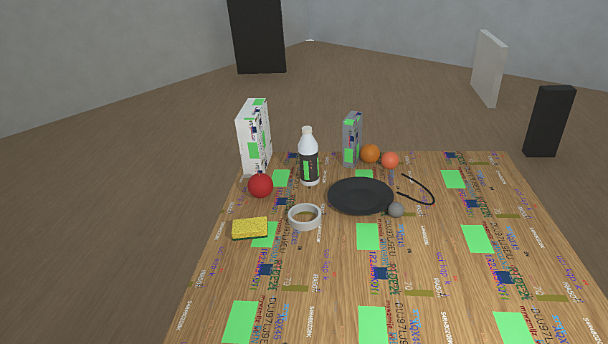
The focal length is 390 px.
closest to lens, the bottle at (x=308, y=158) or the spot at pixel (x=275, y=149) - The bottle at (x=308, y=158)
3D dist the bottle at (x=308, y=158) to the sponge at (x=249, y=228) - 28 centimetres
farther from viewpoint the sponge at (x=249, y=228) vs the box at (x=352, y=138) - The box
nearer of the spot at pixel (x=201, y=161) and the spot at pixel (x=310, y=170) - The spot at pixel (x=310, y=170)
